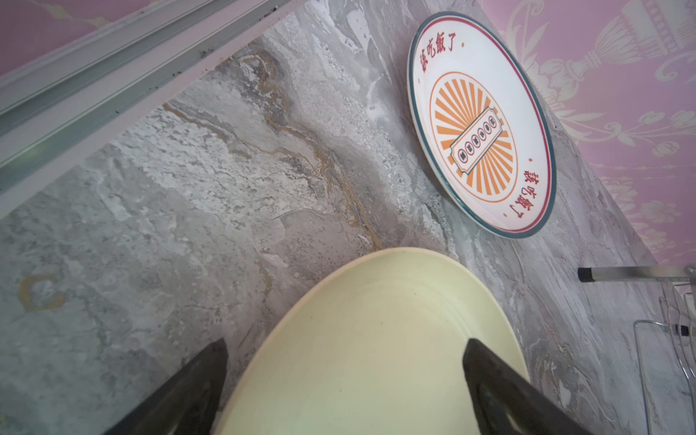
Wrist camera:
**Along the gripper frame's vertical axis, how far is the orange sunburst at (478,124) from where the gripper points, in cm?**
up by 5.3 centimeters

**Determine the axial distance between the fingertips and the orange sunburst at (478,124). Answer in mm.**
189 millimeters

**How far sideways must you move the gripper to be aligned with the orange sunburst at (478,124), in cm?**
right by 13.1 centimeters

